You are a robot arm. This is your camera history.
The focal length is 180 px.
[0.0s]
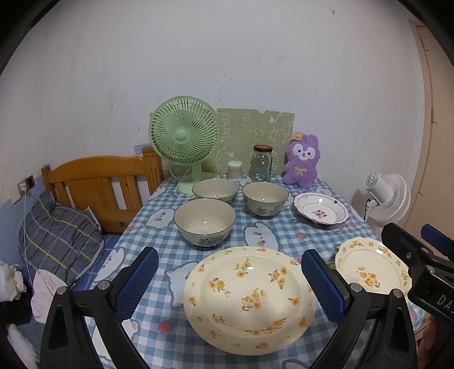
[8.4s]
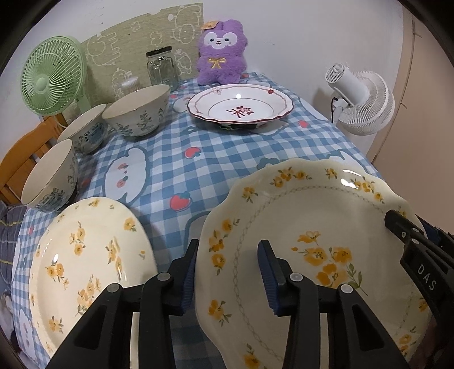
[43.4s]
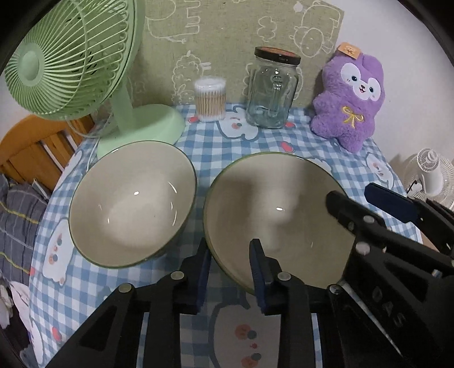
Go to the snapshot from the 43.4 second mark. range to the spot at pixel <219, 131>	0.28 m
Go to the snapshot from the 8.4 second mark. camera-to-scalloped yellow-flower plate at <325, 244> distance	0.13 m
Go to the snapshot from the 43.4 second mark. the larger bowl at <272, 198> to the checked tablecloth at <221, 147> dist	0.13 m
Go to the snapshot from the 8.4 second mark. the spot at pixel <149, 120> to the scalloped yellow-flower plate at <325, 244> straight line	0.27 m
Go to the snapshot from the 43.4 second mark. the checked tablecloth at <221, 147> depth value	0.25 m
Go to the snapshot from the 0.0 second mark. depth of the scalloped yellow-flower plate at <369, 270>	0.27 m
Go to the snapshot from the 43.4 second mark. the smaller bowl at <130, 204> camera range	0.17 m
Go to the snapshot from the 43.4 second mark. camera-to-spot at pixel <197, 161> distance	0.24 m
